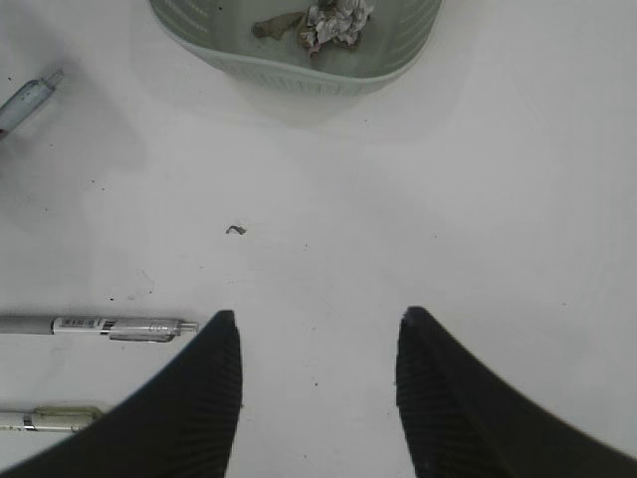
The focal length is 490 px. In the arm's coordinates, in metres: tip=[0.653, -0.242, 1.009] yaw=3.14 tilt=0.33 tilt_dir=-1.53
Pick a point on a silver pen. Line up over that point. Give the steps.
Silver pen: pixel (133, 329)
Where the gripper would land: (313, 225)
Gap right in the picture ~ -0.122 m
Gap up in the picture ~ -0.068 m
Picture right, in the arm's axes = (cos(yaw), sin(yaw)) = (cos(3.14), sin(3.14)) = (-1.000, 0.002)
Picture up, in the arm's axes = (-sin(yaw), cos(yaw)) = (-0.002, -1.000)
Move = gap right * picture right + gap up * picture up = -0.122 * (-1.000, 0.002) + (-0.068) * (-0.002, -1.000) = (0.122, 0.068) m
New position = tip + move = (0.653, -0.242) + (0.122, 0.068) = (0.775, -0.174) m
Distance to move = sqrt(0.122**2 + 0.068**2) = 0.140 m
Lined up to begin with (within 0.02 m)? 0.140 >= 0.02, so no
